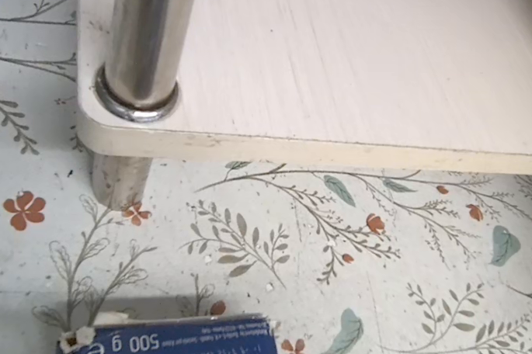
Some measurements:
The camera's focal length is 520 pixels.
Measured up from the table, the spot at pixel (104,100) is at 6.4 cm.
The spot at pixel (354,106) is 6.4 cm above the table.
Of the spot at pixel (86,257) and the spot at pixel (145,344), the spot at pixel (86,257) is lower.
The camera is 21.4 cm above the table.
